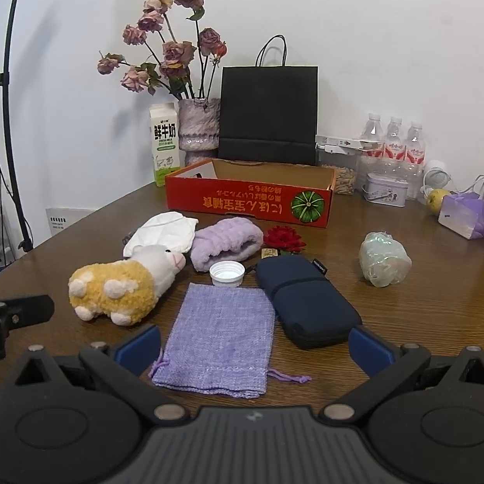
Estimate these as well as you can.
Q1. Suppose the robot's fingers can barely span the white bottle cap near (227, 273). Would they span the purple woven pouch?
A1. no

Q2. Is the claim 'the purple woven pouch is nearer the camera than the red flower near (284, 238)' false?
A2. no

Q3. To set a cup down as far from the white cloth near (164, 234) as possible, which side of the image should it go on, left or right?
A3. right

